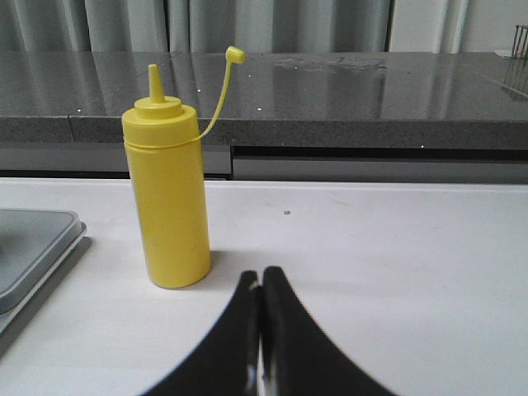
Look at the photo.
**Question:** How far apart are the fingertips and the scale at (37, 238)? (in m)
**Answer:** 0.37

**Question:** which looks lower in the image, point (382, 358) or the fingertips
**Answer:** point (382, 358)

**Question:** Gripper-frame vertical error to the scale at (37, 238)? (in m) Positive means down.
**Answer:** 0.12

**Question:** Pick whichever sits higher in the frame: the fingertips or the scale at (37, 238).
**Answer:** the scale at (37, 238)

